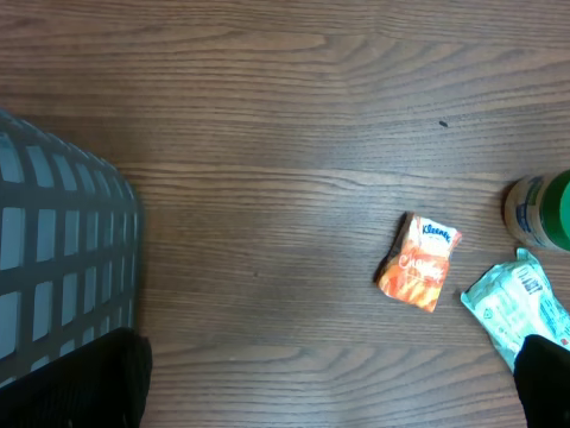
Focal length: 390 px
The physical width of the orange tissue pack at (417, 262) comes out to 5 cm.
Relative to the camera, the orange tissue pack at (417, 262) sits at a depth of 33 cm.
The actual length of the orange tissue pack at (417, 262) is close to 7 cm.
